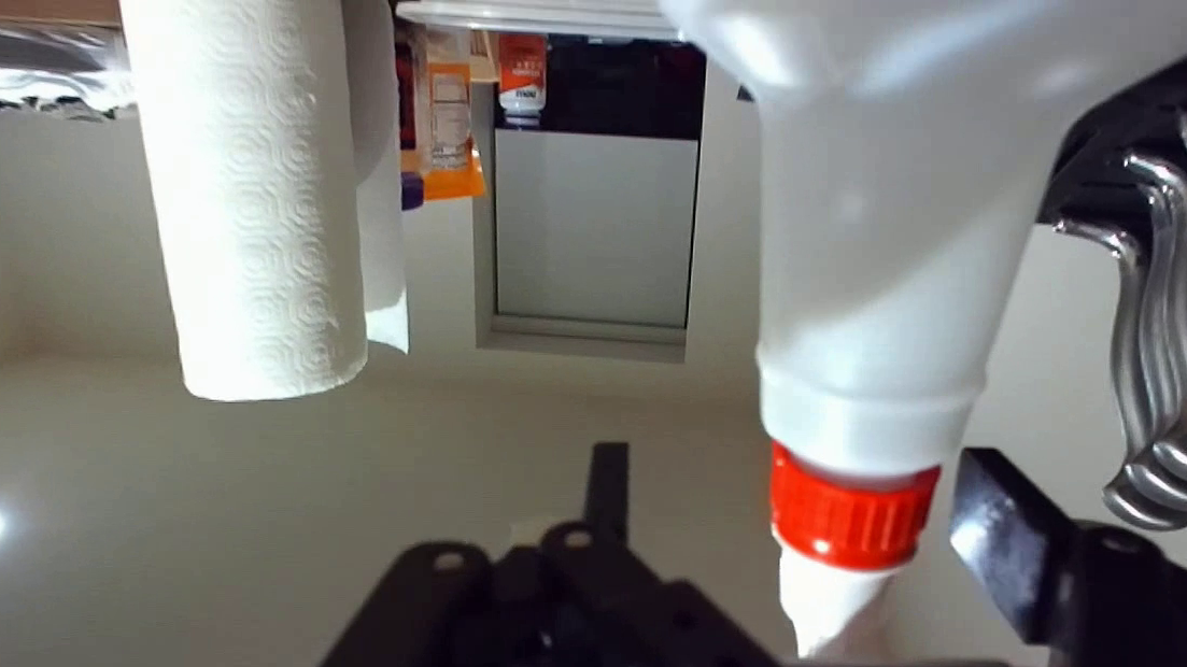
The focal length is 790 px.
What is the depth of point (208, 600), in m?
3.078
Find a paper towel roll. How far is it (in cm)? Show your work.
Location: (251, 203)
Edge pixels: (154, 203), (397, 186)
Size in the image = √((397 − 154)² + (203 − 186)²) = 244 px
Real size ≈ 17.8 cm
Depth = focal length × real size ÷ size in the image = 790 × 17.8 ÷ 244 = 57.6 cm
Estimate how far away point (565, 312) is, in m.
4.816
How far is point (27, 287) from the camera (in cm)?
407.5
